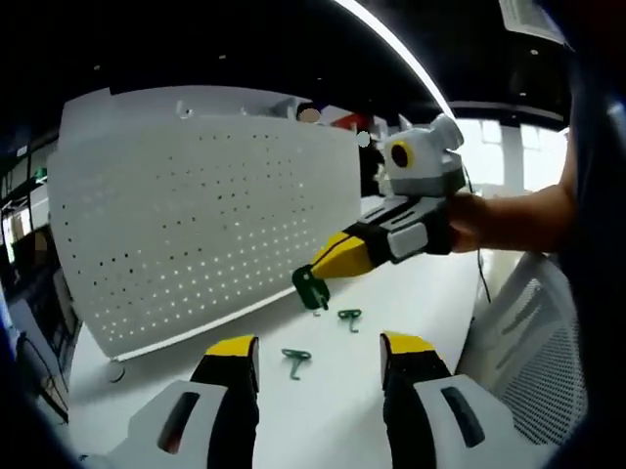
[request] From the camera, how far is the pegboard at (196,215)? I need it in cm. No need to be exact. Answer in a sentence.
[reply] Measured from the camera, the pegboard at (196,215) is 29 cm away.
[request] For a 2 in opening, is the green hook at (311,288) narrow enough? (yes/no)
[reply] yes
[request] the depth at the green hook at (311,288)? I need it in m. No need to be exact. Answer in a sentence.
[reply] Seen from the camera, the green hook at (311,288) lies at a depth of 0.17 m.
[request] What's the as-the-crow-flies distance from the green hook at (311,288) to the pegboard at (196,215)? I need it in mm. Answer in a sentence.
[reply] distance from the green hook at (311,288) to the pegboard at (196,215) is roughly 240 mm
